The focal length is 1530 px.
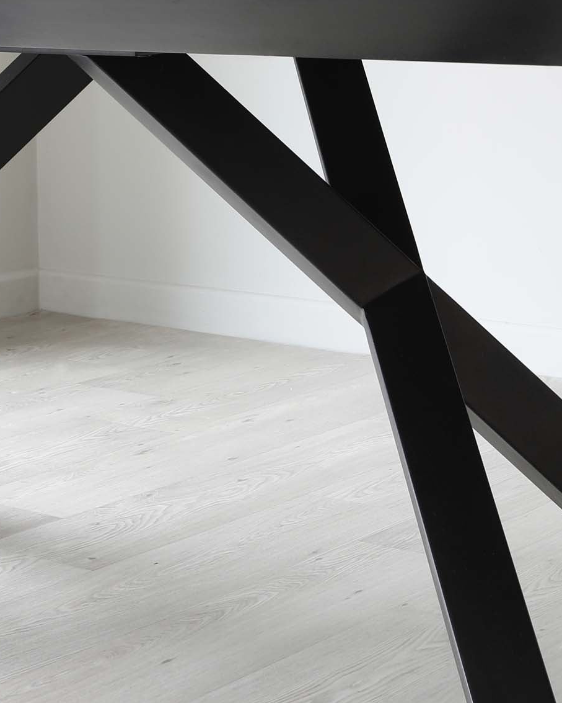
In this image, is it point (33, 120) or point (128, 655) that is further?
point (33, 120)

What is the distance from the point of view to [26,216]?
3.58 metres

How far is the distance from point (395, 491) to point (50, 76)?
72 cm

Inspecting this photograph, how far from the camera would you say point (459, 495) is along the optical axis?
118 centimetres

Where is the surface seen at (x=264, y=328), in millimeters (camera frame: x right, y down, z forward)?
(-34, -48, 3228)

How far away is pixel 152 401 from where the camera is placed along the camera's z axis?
2.68m

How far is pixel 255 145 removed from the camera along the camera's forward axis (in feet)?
4.15

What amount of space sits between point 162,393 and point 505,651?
5.42 ft

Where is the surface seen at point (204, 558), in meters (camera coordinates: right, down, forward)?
(-0.09, 0.25, 1.87)

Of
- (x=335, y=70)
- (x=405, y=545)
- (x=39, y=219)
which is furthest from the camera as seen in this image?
(x=39, y=219)

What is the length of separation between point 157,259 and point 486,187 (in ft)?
2.79

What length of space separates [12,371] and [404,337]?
1819 millimetres

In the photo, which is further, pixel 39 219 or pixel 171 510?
pixel 39 219

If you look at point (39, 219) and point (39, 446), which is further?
point (39, 219)

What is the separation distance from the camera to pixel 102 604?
1714 millimetres

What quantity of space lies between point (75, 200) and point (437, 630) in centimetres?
211

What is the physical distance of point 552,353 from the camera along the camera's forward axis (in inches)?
112

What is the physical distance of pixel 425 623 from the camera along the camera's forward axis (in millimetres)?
1656

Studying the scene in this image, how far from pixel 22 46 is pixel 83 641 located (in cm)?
66

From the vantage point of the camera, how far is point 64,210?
11.7 ft

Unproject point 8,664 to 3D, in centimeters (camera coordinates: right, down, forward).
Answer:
(-28, 32, 155)

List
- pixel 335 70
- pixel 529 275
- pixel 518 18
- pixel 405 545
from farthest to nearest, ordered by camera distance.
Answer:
pixel 529 275 → pixel 405 545 → pixel 335 70 → pixel 518 18

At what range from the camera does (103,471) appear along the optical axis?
2.24 m
